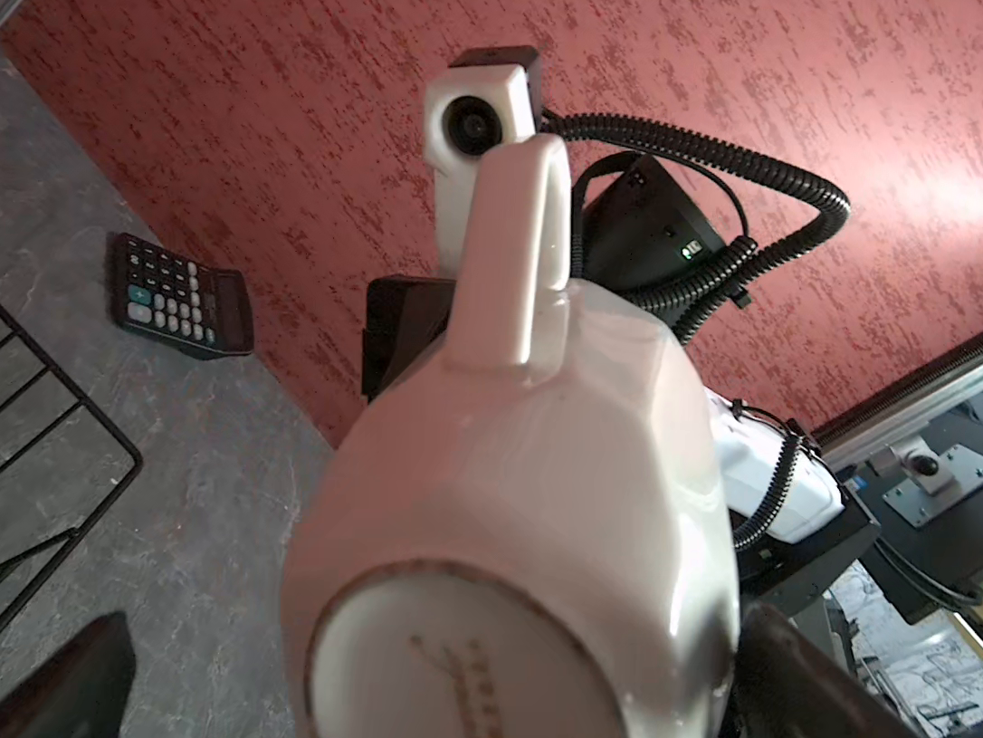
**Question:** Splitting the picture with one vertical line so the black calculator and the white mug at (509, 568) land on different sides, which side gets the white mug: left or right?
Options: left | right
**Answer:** right

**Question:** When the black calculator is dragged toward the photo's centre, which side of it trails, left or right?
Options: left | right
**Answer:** left

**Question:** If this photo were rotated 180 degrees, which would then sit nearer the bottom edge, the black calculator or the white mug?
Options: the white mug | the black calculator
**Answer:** the black calculator

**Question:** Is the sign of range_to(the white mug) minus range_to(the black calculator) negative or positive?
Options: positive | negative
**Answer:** negative

